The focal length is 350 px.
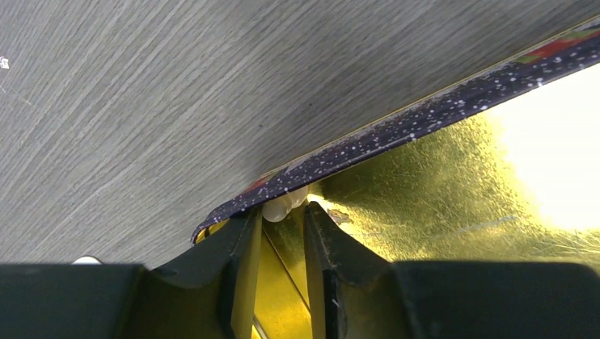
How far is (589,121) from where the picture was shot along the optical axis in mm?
125

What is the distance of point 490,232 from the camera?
147 mm

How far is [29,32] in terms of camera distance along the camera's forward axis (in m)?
0.187

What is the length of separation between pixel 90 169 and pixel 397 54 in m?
0.183

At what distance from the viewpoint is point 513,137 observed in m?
0.133

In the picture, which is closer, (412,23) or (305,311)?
(412,23)

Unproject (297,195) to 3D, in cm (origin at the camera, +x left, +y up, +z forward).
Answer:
(0.1, -1.1, 15.4)

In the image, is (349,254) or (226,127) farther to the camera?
(226,127)

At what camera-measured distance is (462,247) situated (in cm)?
15.2

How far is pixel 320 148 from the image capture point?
15.4 cm

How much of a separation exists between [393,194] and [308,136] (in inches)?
1.77

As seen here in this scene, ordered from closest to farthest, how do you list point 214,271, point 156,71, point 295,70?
1. point 214,271
2. point 295,70
3. point 156,71

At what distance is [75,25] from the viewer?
0.176 metres

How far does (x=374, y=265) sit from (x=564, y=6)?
111mm

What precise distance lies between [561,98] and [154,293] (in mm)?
144

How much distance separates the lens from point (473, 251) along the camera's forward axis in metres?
0.151

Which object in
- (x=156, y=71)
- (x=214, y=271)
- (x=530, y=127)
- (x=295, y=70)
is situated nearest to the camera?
(x=214, y=271)

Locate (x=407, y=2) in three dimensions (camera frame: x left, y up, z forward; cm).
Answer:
(-4.0, 6.2, 13.0)

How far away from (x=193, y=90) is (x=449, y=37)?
114mm

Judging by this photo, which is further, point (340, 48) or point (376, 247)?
point (376, 247)

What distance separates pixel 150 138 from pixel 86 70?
0.168 feet

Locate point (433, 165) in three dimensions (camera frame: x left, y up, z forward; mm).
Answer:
(-55, 2, 145)

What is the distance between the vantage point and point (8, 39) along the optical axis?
193mm
